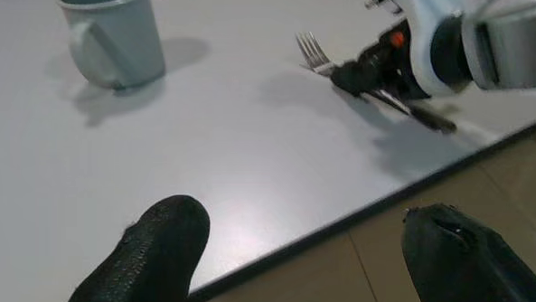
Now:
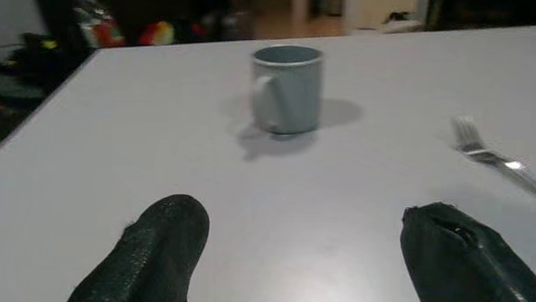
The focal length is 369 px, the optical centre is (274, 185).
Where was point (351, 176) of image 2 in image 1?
[208, 117]
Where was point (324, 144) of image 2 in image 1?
[174, 89]
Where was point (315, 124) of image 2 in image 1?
[161, 69]
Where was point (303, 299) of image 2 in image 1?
hidden
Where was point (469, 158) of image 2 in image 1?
[319, 74]
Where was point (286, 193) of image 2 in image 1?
[142, 152]
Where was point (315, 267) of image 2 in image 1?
hidden
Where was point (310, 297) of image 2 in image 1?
hidden
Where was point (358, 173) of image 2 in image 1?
[215, 112]
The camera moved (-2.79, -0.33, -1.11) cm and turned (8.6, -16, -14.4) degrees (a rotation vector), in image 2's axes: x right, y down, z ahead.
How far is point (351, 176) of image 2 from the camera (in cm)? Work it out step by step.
Match in image 1: (208, 117)
Lens distortion: small
Without the rotation = (208, 117) rotated by (-8.6, 16, 14.4) degrees = (323, 172)
Disparity in x = 323 - 351 = -28 px
Pixels from centre = 323 - 274 = 49 px
Depth = (focal length * move right - pixels from centre * move ahead) / disparity = (369 * (-2.79) - 49 * (-1.11)) / (-28) = (-1029.51 - (-54.39)) / (-28) = -975.12 / (-28) = 34.8 cm
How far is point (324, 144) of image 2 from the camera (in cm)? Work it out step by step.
Match in image 1: (174, 89)
Lens distortion: small
Without the rotation = (174, 89) rotated by (-8.6, 16, 14.4) degrees = (298, 140)
Disparity in x = 298 - 324 = -26 px
Pixels from centre = 298 - 274 = 24 px
Depth = (focal length * move right - pixels from centre * move ahead) / disparity = (369 * (-2.79) - 24 * (-1.11)) / (-26) = (-1029.51 - (-26.64)) / (-26) = -1002.87 / (-26) = 38.6 cm
